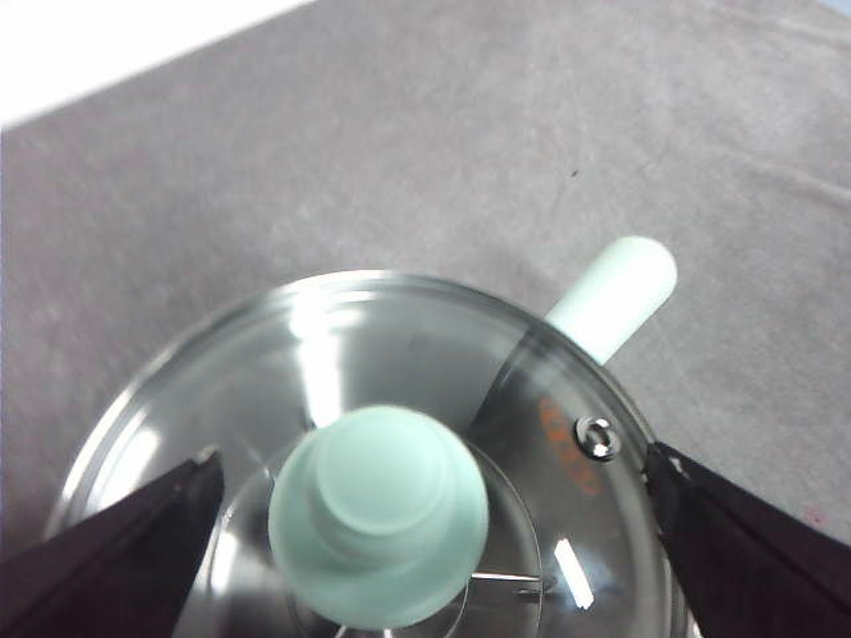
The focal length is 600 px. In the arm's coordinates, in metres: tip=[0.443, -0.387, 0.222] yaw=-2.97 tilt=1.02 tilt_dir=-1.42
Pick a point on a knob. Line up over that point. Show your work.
Knob: pixel (379, 513)
Spot straight below the gripper: (440, 464)
Offset right in the picture: about -0.012 m
Offset up in the picture: about -0.011 m
Picture right, in the arm's axes = (cos(yaw), sin(yaw)) = (cos(-2.97), sin(-2.97)) = (-0.985, -0.171)
Picture up, in the arm's axes = (-sin(yaw), cos(yaw)) = (0.171, -0.985)
Move = offset right * picture right + offset up * picture up = -0.012 * (-0.985, -0.171) + (-0.011) * (0.171, -0.985) = (0.010, 0.013) m
Target = tip + move = (0.443, -0.387) + (0.010, 0.013) = (0.453, -0.374) m
Length of the move = sqrt(0.010^2 + 0.013^2) = 0.016 m
Lined up to begin with (within 0.02 m)? 0.016 < 0.02, so yes
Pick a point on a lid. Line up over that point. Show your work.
Lid: pixel (559, 400)
Spot straight below the gripper: (440, 464)
Offset right in the picture: about 0.037 m
Offset up in the picture: about 0.039 m
Picture right, in the arm's axes = (cos(yaw), sin(yaw)) = (cos(-2.97), sin(-2.97)) = (-0.985, -0.171)
Picture up, in the arm's axes = (-sin(yaw), cos(yaw)) = (0.171, -0.985)
Move = offset right * picture right + offset up * picture up = 0.037 * (-0.985, -0.171) + 0.039 * (0.171, -0.985) = (-0.030, -0.045) m
Target = tip + move = (0.443, -0.387) + (-0.030, -0.045) = (0.413, -0.432) m
Length of the move = sqrt((-0.030)^2 + (-0.045)^2) = 0.054 m
Lined up to begin with (within 0.02 m)? 0.054 >= 0.02, so no
